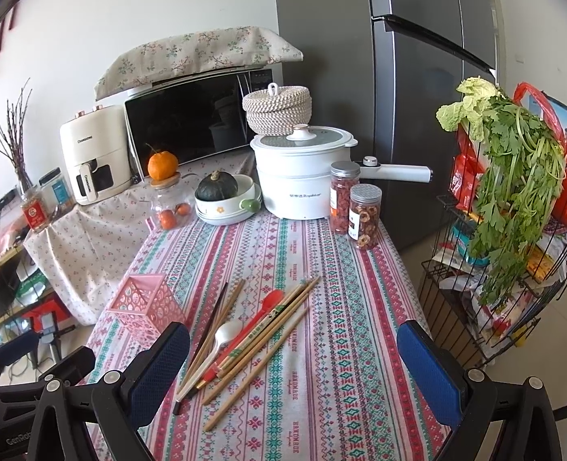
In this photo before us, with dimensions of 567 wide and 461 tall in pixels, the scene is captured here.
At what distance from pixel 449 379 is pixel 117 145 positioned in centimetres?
86.2

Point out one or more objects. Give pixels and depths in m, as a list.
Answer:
- fridge (394, 89): 0.505 m

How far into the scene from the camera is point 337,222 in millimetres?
510

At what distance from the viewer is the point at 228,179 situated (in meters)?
0.58

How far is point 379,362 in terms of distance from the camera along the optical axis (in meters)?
0.27

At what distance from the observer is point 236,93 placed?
649mm

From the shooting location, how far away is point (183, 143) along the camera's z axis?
25.68 inches

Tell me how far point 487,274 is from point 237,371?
45.0 centimetres

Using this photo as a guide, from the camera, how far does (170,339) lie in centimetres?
8.8

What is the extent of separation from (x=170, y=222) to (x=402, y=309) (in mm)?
561

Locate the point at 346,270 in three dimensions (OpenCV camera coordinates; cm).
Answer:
(11.2, 7.1, 42.9)

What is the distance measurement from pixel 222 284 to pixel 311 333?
18.9 centimetres

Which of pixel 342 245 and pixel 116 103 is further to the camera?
pixel 116 103

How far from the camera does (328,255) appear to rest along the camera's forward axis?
47.1 cm

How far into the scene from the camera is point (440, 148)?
69.6 cm

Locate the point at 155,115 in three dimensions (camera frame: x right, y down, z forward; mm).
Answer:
(-350, -321, 569)

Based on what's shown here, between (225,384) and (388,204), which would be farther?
(388,204)

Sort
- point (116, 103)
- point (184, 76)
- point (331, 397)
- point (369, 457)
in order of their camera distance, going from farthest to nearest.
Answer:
point (116, 103) → point (184, 76) → point (331, 397) → point (369, 457)
